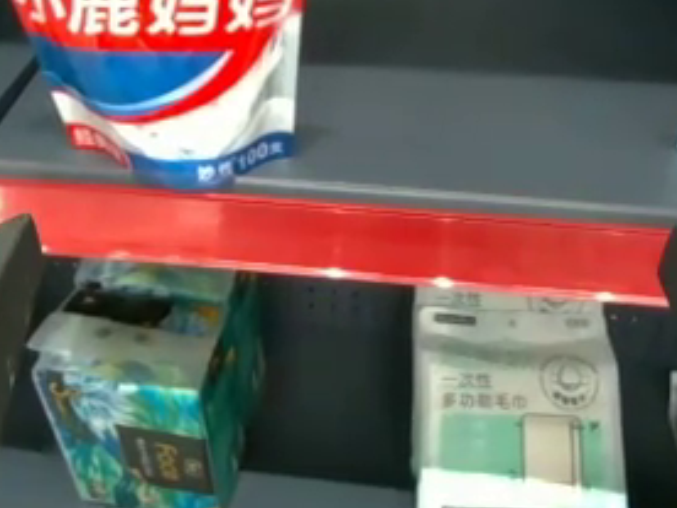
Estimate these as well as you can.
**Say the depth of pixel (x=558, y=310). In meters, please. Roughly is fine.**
Its depth is about 0.75 meters.

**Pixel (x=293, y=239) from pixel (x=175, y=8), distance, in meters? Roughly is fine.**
It's about 0.13 meters.

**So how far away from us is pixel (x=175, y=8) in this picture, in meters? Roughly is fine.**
Looks like 0.37 meters.

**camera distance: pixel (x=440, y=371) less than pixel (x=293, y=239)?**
No.

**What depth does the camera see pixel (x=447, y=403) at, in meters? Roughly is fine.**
Maybe 0.70 meters.

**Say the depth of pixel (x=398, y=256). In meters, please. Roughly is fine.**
I'd estimate 0.42 meters.

